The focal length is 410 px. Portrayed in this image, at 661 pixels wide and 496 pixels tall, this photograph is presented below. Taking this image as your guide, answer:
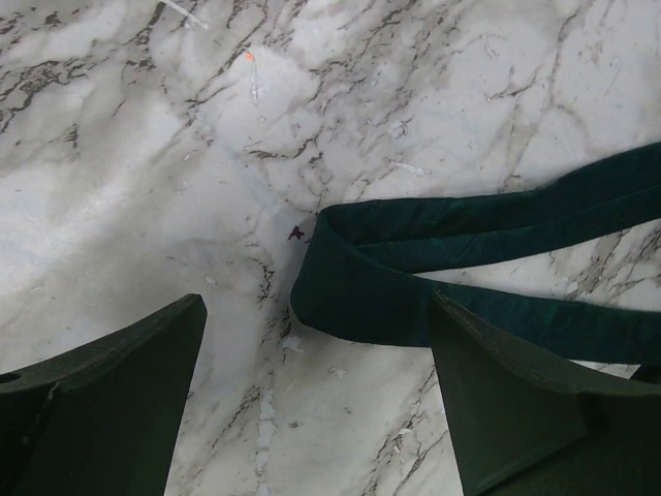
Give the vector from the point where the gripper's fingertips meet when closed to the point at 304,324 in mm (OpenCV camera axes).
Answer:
(-6, 12, 24)

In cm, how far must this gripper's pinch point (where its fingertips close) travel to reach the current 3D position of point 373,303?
3.1

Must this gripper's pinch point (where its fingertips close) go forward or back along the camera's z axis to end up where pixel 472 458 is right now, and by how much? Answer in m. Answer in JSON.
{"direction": "back", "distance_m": 0.044}

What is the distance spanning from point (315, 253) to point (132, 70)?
0.091m

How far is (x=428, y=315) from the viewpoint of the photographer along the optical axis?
15.3cm

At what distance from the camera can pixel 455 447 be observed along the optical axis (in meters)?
0.119

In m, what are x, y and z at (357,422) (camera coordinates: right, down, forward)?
(0.011, 0.079, 0.189)

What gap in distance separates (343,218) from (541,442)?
0.371ft

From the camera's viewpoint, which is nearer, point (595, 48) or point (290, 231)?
point (290, 231)

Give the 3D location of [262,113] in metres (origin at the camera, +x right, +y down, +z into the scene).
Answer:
(-0.027, -0.053, 0.154)

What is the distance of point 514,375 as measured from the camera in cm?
8.1

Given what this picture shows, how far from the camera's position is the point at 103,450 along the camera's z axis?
3.31 inches

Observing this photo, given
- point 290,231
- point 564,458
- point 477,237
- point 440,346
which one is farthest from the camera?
point 477,237

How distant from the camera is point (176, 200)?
0.149m

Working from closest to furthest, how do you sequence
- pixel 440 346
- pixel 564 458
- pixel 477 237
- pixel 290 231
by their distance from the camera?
pixel 564 458, pixel 440 346, pixel 290 231, pixel 477 237

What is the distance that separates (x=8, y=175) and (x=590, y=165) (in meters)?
0.251

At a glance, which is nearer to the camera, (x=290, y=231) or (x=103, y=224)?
(x=103, y=224)

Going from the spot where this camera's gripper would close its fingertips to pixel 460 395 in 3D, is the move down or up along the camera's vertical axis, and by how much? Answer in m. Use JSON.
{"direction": "down", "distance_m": 0.021}

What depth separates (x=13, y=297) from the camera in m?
0.137

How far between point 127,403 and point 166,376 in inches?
0.86

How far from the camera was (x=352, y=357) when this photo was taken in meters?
0.183

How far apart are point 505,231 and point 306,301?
0.102m

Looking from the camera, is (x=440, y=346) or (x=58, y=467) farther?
(x=440, y=346)

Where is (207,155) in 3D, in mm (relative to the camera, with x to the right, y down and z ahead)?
(-47, -36, 150)

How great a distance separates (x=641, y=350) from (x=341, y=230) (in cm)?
20.7

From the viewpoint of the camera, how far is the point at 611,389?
0.065m

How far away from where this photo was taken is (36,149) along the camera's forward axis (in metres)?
0.132
